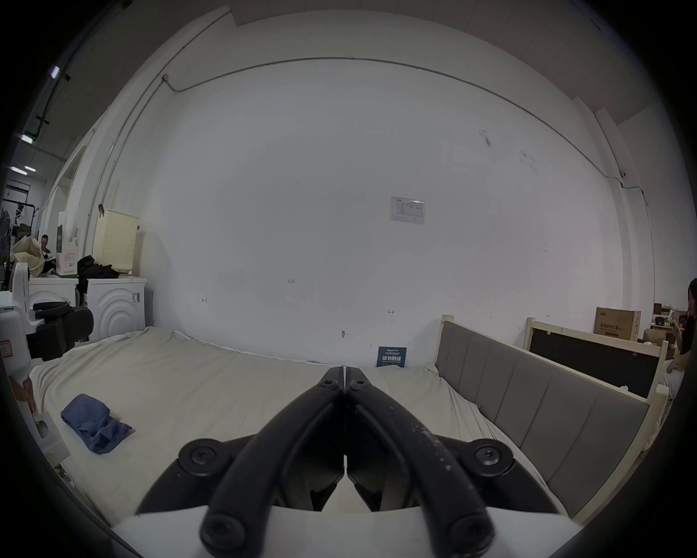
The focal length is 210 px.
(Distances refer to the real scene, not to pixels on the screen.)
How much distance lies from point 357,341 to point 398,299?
0.361 m

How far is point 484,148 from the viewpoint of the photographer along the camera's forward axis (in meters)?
1.235

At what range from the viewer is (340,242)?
122.3 cm

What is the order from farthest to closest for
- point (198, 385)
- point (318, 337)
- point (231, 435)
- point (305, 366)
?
1. point (318, 337)
2. point (305, 366)
3. point (198, 385)
4. point (231, 435)

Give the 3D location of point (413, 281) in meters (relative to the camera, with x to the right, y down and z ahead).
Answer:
(0.394, 0.011, 1.222)

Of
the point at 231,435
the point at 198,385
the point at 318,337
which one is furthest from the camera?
the point at 318,337

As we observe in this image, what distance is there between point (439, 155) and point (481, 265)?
2.754ft

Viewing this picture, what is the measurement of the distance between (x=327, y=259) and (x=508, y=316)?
4.490ft

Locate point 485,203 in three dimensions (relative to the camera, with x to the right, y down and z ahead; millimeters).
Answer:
(996, -558, 1228)

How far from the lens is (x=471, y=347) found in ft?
2.529

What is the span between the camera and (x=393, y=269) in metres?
1.223

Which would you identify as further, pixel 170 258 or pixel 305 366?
pixel 170 258

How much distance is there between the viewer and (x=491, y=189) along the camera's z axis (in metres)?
1.230

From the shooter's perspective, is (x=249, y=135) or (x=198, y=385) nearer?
(x=198, y=385)

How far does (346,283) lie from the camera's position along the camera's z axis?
1.221m

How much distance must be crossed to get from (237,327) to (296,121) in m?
1.536

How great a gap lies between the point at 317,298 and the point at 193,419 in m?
0.908

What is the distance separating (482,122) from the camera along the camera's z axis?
1.238 meters

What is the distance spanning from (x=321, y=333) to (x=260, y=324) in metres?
0.394

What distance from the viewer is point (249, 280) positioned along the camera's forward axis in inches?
47.92

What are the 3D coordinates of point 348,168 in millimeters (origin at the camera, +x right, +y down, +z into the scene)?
(-1, -729, 1224)

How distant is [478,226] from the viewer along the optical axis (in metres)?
1.227

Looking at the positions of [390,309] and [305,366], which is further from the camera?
[390,309]
